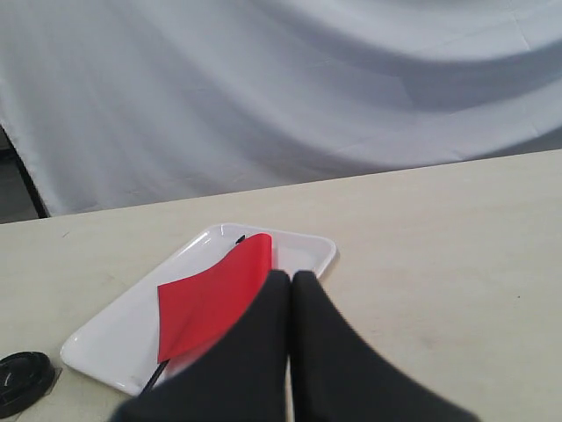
[request] Which one is farther, camera-wise: point x=479, y=226 or point x=370, y=375?
[reply] point x=479, y=226
[request] camera to point x=517, y=402 longer than camera to point x=530, y=300? True or false?
[reply] false
[request] So how far away from us is point x=116, y=371 in this picture?
[reply] 39.2 cm
[request] what depth is point x=543, y=374 at
[reply] 33.2 cm
